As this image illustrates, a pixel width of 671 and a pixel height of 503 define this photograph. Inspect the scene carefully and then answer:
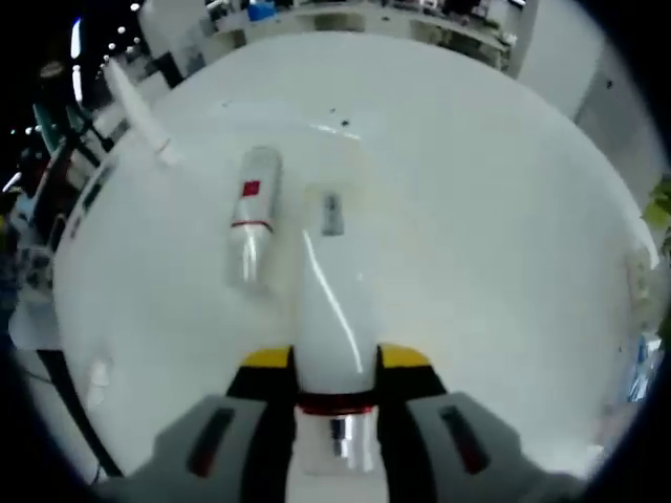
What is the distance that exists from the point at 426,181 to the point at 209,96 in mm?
450

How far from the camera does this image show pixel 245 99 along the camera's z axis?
277 mm

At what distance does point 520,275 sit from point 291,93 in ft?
1.189

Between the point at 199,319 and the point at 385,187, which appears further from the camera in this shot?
the point at 385,187

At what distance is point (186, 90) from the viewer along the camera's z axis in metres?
0.386

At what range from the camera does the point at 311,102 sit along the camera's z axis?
0.247 m

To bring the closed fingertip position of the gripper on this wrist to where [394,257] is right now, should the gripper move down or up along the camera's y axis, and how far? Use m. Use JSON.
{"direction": "up", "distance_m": 0.049}

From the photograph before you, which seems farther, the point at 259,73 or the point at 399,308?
the point at 259,73

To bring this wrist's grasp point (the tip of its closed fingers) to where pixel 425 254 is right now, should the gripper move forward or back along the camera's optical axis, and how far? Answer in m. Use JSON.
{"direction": "forward", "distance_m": 0.026}

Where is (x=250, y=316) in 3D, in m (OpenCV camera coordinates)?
(-0.062, 0.049, 0.144)

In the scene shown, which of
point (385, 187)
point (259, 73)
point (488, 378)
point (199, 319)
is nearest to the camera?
point (488, 378)

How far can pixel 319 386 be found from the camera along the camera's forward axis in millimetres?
82

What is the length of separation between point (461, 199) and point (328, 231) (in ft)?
0.421

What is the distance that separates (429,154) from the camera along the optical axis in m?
0.193

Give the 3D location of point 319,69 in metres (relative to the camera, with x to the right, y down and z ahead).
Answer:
(-0.032, -0.329, 0.303)

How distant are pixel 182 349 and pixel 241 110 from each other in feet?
1.044

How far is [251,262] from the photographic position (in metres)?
0.138

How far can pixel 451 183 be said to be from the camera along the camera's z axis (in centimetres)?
17.7

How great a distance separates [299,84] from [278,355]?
36.8cm

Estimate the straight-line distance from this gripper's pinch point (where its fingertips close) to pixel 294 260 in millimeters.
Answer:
70

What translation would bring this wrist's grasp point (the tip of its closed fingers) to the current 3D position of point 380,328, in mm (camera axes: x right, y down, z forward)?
(17, -3, 8)

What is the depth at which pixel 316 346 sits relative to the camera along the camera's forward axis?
93mm

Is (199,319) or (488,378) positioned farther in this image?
(199,319)

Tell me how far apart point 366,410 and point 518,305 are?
0.484 feet

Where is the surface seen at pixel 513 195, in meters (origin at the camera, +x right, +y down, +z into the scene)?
(0.185, -0.056, 0.170)

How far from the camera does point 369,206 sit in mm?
172

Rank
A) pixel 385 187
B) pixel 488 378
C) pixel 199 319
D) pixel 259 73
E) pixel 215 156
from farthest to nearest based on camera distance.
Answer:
1. pixel 259 73
2. pixel 215 156
3. pixel 385 187
4. pixel 199 319
5. pixel 488 378
